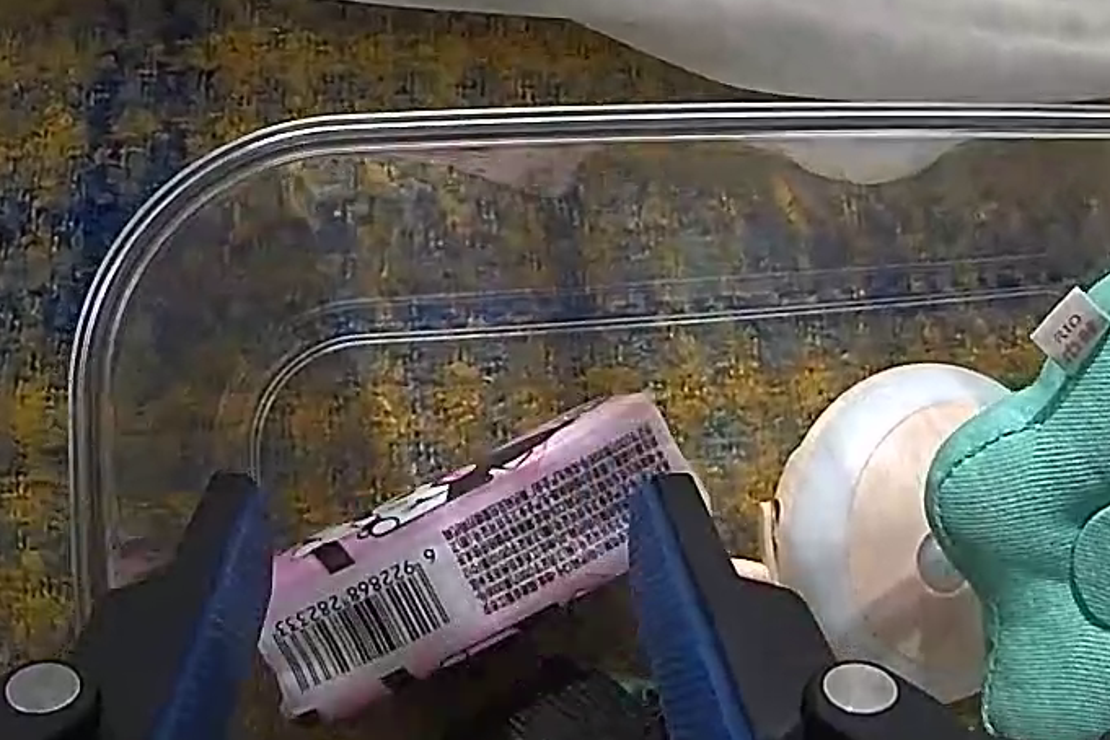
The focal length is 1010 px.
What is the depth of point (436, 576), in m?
0.138
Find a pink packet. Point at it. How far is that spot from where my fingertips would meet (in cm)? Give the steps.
Where the fingertips would meet: at (452, 509), depth ≈ 13.1 cm
Pink packet: at (400, 594), depth ≈ 13.8 cm
Forward = object depth - fingertip depth = 13.8 - 13.1 = 0.7 cm
Right of the fingertips ≈ -0.7 cm
Down from the fingertips ≈ 1.5 cm
Total distance = sqrt(forward^2 + right^2 + down^2) = sqrt(0.7^2 + (-0.7)^2 + 1.5^2) = 1.8 cm
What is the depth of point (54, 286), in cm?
20.0
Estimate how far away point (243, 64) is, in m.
0.215
